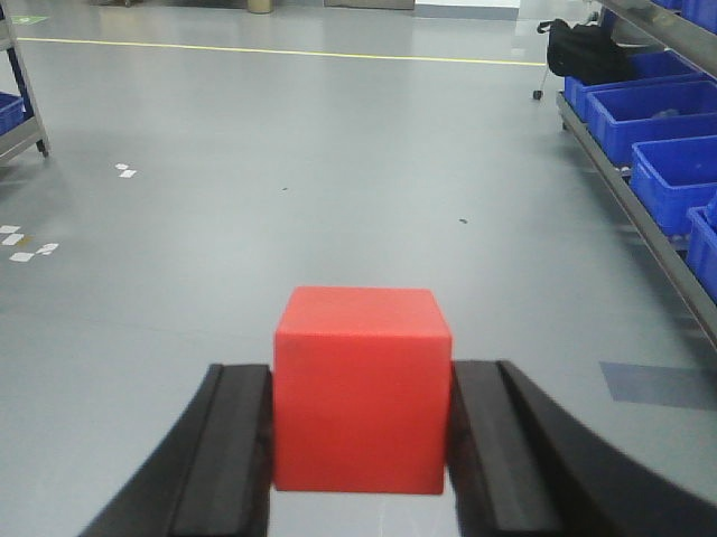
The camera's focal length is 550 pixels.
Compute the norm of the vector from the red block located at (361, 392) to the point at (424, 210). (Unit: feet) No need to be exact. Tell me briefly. About 7 ft.
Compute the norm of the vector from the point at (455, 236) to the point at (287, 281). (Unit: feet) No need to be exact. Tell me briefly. About 2 ft.
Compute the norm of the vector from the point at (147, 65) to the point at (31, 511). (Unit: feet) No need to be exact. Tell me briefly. About 10 ft.
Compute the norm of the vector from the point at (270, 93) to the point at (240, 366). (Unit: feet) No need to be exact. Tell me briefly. About 10 ft.
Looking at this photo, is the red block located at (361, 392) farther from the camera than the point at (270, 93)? nope
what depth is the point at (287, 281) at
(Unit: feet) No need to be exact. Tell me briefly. 6 ft from the camera.
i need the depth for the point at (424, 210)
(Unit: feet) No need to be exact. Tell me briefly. Estimated at 7 ft.
